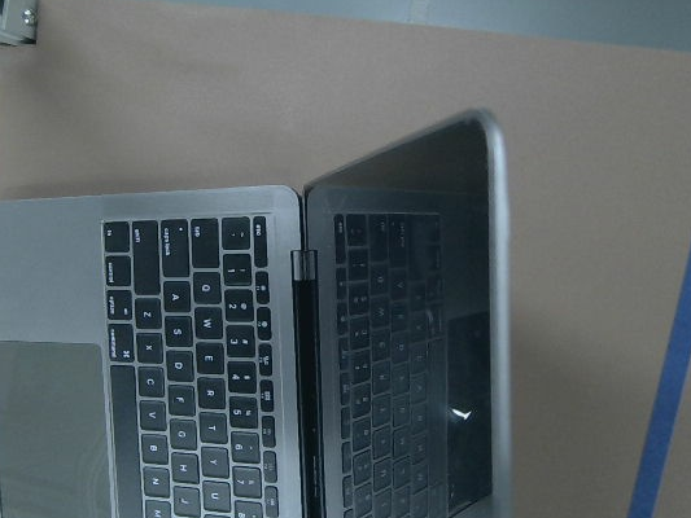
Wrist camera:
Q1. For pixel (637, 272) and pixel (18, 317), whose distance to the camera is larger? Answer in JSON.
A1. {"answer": "pixel (18, 317)"}

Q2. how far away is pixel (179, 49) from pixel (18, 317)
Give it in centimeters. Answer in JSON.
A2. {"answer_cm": 18.0}

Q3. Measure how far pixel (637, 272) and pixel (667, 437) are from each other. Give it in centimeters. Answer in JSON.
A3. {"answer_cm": 7.7}

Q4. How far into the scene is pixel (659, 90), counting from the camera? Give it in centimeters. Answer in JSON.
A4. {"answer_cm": 26.5}

